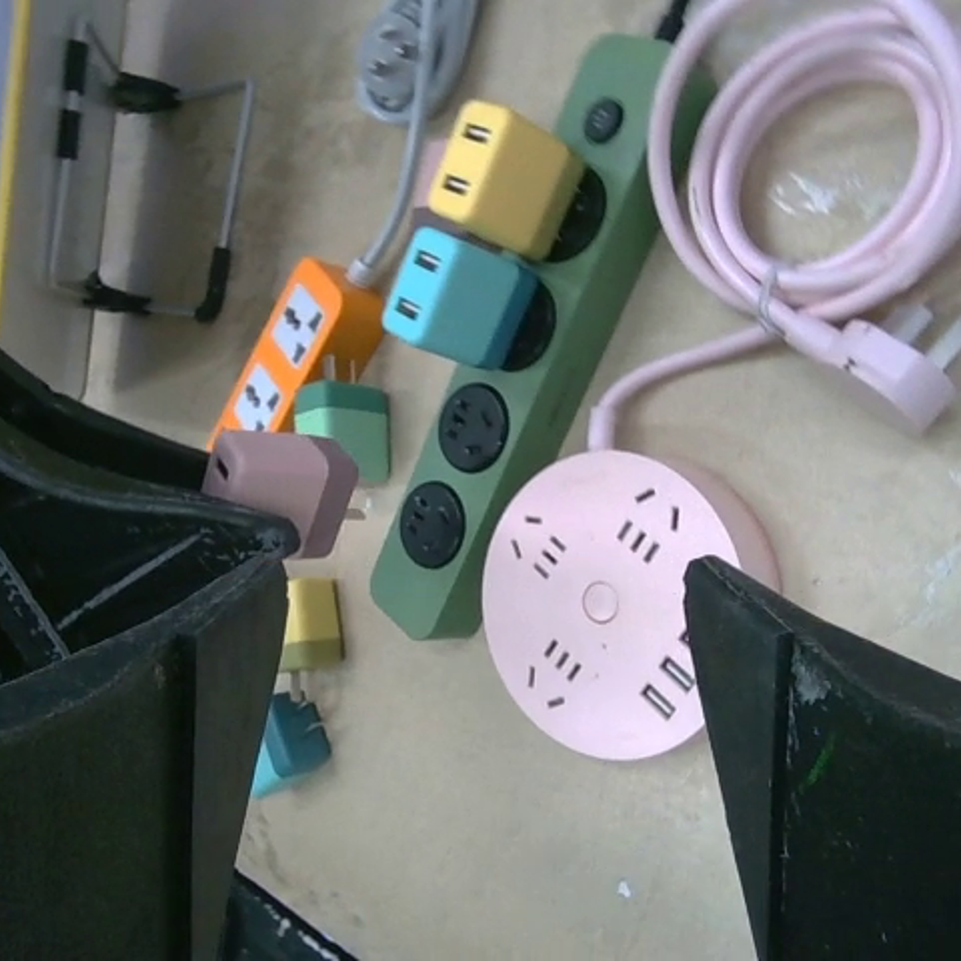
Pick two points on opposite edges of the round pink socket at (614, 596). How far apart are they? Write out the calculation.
Actual size: about 10.6 cm
Endpoints: (545, 730), (679, 473)
Apparent size = sqrt((679 - 545)^2 + (730 - 473)^2) = 290 px
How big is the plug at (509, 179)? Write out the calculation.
Actual size: about 4.9 cm
Endpoints: (444, 152), (570, 205)
Apparent size = sqrt((570 - 444)^2 + (205 - 152)^2) = 137 px
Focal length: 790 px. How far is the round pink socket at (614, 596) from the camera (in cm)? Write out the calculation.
Depth = focal length * actual size / apparent size = 790 * 10.6 / 290 = 28.9 cm
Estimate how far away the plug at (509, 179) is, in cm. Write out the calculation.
Depth = focal length * actual size / apparent size = 790 * 4.9 / 137 = 28.3 cm
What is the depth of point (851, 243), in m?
0.256
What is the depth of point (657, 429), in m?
0.299
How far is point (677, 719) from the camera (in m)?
0.255
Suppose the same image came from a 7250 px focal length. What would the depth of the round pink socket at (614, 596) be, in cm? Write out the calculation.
Depth = focal length * actual size / apparent size = 7250 * 10.6 / 290 = 265.0 cm
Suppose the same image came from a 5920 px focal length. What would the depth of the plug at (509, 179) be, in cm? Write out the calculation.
Depth = focal length * actual size / apparent size = 5920 * 4.9 / 137 = 211.7 cm
